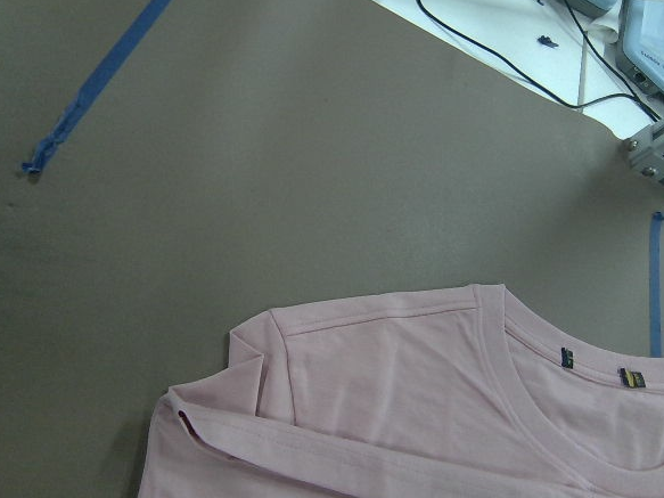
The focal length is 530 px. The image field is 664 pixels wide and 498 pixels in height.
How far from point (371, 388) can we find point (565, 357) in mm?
138

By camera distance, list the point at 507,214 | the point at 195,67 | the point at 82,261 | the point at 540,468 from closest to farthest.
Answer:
1. the point at 82,261
2. the point at 540,468
3. the point at 195,67
4. the point at 507,214

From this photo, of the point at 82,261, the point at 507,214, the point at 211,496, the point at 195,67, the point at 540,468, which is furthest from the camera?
the point at 507,214

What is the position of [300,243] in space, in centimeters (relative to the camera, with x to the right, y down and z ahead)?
(-1.8, -0.3, 30.2)

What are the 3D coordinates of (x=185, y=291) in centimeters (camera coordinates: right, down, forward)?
(-7.4, 2.1, 26.8)

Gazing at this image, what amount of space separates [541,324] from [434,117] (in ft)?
0.530

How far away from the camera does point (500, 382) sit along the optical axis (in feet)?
1.017

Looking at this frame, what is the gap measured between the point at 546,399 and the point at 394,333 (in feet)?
0.341

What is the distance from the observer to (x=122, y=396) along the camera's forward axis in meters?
0.238

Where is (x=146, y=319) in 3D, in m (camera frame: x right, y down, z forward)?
(-0.090, 0.034, 0.256)

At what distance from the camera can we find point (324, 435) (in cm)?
25.9

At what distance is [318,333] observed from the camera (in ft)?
0.926

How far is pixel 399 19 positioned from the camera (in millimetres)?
415

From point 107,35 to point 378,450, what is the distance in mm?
280

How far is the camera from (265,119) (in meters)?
0.330

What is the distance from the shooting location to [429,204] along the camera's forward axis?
0.349m

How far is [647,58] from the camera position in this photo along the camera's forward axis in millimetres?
688

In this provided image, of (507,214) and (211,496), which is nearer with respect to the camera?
(211,496)

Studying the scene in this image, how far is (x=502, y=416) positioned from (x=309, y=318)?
0.125 m

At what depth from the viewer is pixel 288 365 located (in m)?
0.269

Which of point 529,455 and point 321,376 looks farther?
point 529,455

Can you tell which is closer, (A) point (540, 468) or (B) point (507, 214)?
(A) point (540, 468)

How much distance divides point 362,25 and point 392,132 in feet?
0.313
